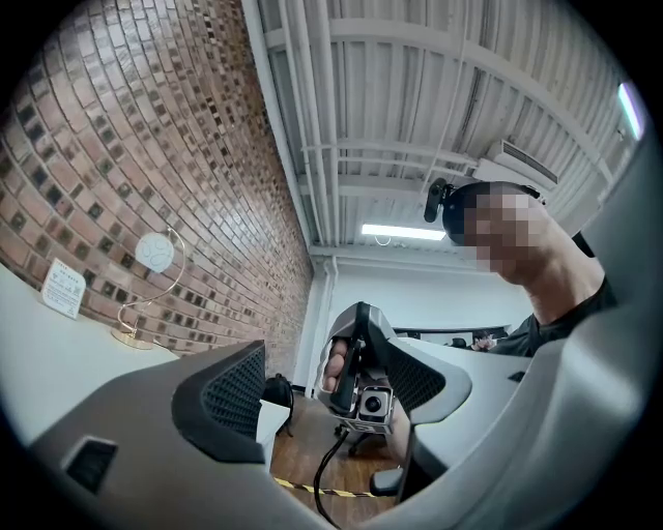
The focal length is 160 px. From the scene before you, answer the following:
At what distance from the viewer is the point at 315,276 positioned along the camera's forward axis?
3.561 meters

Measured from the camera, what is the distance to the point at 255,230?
1160 mm

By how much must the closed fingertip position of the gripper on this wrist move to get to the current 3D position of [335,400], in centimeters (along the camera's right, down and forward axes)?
(0.0, 9.4, 2.5)

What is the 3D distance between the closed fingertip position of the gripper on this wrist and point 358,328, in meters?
0.037

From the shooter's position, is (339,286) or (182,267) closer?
(182,267)

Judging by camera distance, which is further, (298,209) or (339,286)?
(339,286)

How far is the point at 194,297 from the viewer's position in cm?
64.1

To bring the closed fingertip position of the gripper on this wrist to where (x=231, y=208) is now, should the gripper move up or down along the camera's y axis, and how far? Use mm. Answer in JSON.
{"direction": "up", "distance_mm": 386}

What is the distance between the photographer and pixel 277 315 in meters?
1.733

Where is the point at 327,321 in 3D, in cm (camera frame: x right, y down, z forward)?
(-0.5, 113.2, 285.3)

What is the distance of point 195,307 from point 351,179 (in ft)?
7.210

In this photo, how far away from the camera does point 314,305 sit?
3.231 m

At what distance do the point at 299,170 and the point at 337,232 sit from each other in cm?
112.5

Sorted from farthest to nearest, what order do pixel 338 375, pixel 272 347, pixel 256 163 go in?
pixel 272 347
pixel 256 163
pixel 338 375

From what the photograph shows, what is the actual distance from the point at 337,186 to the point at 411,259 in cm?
227.0

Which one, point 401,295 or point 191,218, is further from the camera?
point 401,295

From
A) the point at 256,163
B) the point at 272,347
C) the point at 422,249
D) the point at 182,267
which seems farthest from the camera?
the point at 422,249

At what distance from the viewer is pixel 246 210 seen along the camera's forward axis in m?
1.009

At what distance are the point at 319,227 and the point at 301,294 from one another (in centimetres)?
121.3

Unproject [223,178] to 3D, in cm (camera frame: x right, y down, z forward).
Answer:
(-60.1, -47.9, 73.9)

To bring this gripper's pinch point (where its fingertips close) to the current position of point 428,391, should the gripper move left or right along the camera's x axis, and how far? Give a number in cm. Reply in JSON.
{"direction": "right", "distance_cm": 3.3}

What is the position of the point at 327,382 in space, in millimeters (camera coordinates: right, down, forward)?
(0, 125, 138)

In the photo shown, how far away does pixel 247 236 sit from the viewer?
41.96 inches

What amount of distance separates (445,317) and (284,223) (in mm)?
3776

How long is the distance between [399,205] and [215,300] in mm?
2705

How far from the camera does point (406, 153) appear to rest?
1624mm

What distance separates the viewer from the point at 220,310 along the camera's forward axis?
2.735 feet
